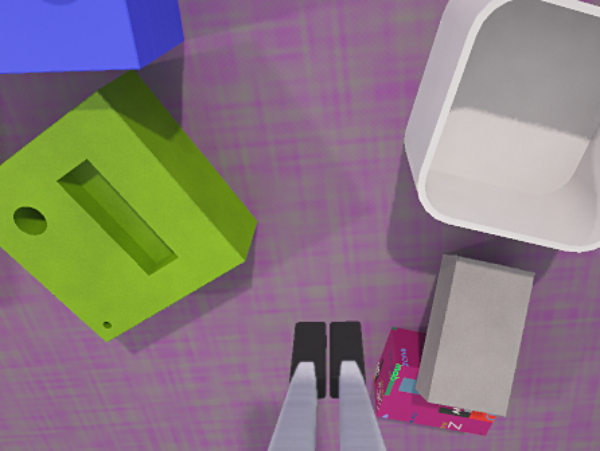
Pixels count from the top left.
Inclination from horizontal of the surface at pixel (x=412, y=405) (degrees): 0 degrees
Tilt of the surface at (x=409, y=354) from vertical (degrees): 0 degrees
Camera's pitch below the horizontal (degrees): 62 degrees
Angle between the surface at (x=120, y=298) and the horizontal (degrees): 0 degrees
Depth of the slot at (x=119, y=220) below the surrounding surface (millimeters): 11 millimeters
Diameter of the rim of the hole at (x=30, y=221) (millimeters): 15 millimeters
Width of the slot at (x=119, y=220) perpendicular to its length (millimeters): 19 millimeters
